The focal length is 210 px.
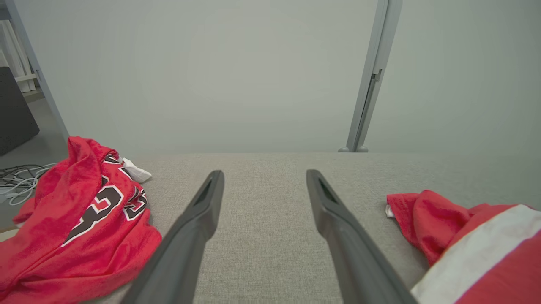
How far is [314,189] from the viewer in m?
0.094

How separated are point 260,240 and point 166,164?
258 mm

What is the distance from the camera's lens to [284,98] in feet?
2.135

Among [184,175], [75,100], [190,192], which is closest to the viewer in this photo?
[190,192]

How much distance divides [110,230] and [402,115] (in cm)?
82.1

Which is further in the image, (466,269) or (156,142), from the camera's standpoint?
(156,142)

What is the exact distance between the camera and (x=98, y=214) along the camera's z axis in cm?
21.9

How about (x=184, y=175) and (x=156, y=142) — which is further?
(x=156, y=142)

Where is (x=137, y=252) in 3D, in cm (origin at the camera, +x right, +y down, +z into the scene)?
(-13.4, 9.0, 20.2)

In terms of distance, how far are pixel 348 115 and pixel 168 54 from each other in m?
0.579

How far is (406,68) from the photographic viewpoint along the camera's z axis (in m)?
0.624

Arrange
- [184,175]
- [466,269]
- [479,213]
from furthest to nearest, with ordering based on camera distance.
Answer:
[184,175] → [479,213] → [466,269]

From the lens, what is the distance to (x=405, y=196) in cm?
25.4

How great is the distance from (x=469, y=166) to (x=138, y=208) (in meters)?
0.587

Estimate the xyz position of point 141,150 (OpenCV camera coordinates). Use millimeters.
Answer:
(-458, -43, 717)

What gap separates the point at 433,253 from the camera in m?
0.199

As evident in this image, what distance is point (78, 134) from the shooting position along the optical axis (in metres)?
0.680

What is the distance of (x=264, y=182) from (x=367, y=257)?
0.272 m

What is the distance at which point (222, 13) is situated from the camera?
0.532m

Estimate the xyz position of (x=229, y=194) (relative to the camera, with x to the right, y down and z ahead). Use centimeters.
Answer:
(-6.1, 4.7, 30.4)

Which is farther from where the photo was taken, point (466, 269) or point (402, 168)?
point (402, 168)

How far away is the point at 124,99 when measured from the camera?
63.0 cm

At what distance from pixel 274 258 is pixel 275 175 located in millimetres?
156
